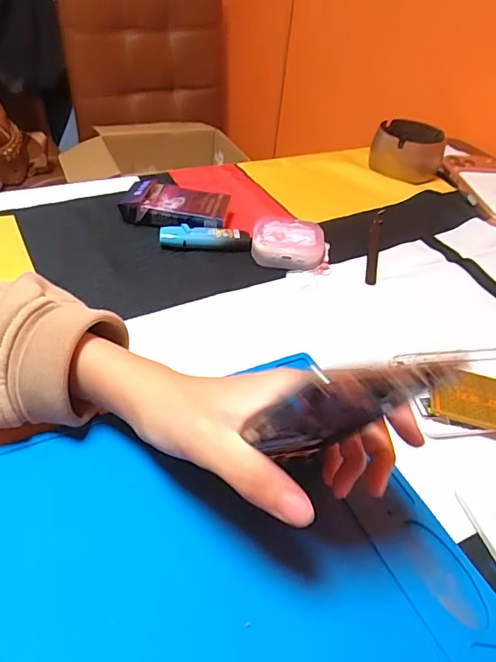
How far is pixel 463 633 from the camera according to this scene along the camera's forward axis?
8.77 inches

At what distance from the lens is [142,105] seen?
4.016 feet

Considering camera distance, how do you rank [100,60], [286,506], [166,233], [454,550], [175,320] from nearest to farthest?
[286,506], [454,550], [175,320], [166,233], [100,60]

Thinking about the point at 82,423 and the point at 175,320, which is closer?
the point at 82,423

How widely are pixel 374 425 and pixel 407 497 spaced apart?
65mm

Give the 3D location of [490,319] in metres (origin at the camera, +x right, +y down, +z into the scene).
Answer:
(0.203, -0.009, 0.394)

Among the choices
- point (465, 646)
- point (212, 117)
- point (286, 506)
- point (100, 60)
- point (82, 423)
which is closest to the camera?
point (286, 506)

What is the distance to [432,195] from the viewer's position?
0.56m

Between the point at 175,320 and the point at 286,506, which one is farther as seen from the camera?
the point at 175,320

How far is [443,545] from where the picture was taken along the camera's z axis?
251 mm

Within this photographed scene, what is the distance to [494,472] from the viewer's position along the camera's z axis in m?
0.29

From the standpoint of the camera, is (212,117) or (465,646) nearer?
(465,646)

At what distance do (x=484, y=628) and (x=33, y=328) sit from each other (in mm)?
276

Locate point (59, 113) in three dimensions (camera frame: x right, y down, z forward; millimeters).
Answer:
(-575, -663, 1433)

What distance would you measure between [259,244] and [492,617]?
307 millimetres

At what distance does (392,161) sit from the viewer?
0.59 meters

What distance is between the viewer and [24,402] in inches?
10.29

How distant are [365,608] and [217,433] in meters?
0.11

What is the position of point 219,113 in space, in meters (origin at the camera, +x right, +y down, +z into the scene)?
(-0.080, -0.600, 1.298)

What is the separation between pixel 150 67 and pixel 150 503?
1196mm

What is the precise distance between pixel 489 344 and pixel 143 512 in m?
0.29

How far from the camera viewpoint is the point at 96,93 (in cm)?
116.5

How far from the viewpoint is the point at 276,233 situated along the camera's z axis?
42.3cm
